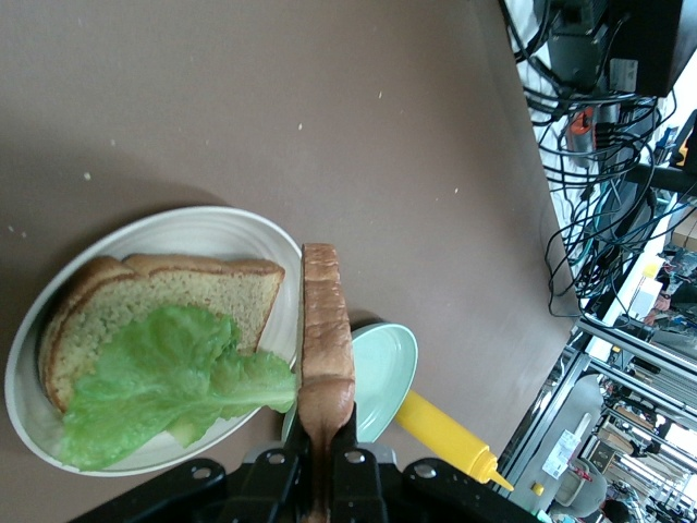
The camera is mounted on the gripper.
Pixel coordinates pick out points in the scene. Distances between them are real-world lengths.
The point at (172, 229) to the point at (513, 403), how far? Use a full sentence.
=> A string stretched from the point at (172, 229) to the point at (513, 403) would measure 1087 mm.
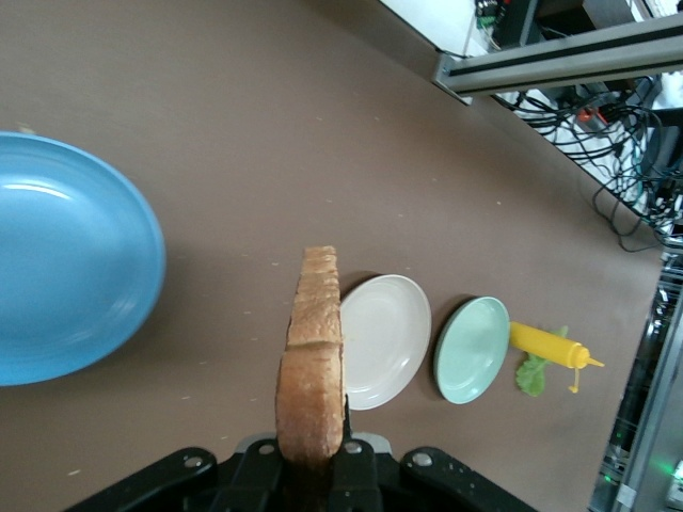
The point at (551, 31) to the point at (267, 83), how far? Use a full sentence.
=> A string stretched from the point at (551, 31) to the point at (267, 83) would measure 444 mm.
